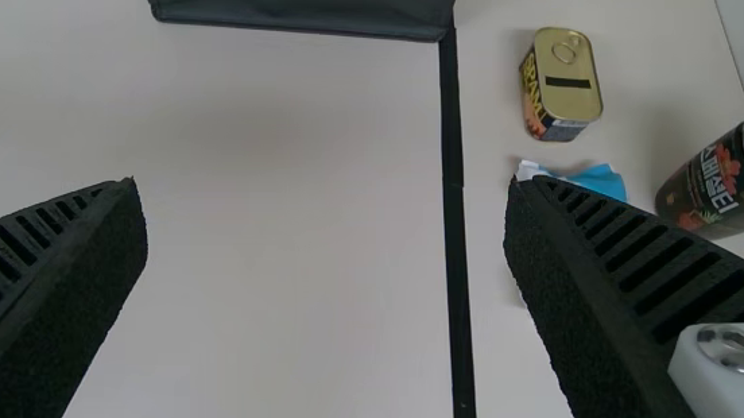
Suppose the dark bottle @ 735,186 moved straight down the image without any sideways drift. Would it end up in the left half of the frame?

no

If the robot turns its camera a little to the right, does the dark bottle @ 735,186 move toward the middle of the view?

yes

